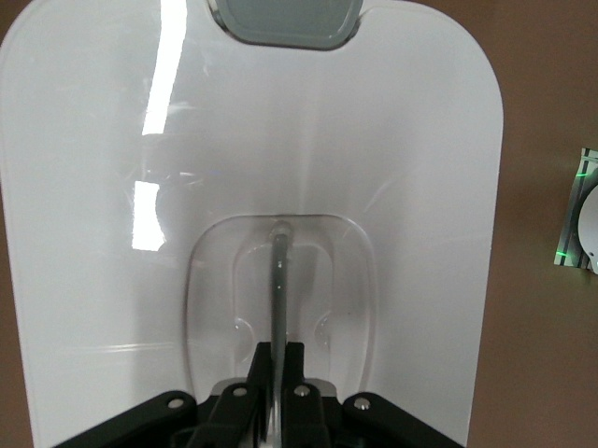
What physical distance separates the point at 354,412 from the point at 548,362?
55.5cm

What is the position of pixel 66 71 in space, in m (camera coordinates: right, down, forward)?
(-0.116, -0.077, 0.177)

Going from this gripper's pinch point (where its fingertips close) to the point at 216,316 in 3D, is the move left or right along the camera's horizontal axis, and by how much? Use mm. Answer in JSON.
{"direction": "left", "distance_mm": 40}

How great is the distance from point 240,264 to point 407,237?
0.340ft

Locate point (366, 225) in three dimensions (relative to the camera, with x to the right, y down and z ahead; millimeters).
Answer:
(40, -2, 223)

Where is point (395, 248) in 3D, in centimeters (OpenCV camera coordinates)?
(5.8, 1.3, 22.6)

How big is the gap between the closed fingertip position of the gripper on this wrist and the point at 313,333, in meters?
0.062

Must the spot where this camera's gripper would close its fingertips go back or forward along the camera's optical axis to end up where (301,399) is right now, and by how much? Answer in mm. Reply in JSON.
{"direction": "back", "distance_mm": 51}

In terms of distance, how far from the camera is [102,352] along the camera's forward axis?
0.202m

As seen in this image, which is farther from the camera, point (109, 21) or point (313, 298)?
point (313, 298)

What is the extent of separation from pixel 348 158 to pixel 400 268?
0.076m

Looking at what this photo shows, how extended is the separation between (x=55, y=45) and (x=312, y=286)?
18.2 centimetres

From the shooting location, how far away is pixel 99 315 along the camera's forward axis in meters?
0.200

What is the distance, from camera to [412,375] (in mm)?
244

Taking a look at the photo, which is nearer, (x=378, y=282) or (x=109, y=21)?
(x=109, y=21)

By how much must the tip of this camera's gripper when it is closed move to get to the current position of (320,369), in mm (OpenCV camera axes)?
(22, 26, 61)

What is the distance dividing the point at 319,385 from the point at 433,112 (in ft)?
0.542

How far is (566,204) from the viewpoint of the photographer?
0.495 metres

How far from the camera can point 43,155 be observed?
0.592 ft

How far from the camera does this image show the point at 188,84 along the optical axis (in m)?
0.191

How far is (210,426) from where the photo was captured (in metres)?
0.094

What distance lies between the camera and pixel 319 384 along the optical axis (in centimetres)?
13.4

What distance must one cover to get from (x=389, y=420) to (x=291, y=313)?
0.120m

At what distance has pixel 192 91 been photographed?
192 millimetres
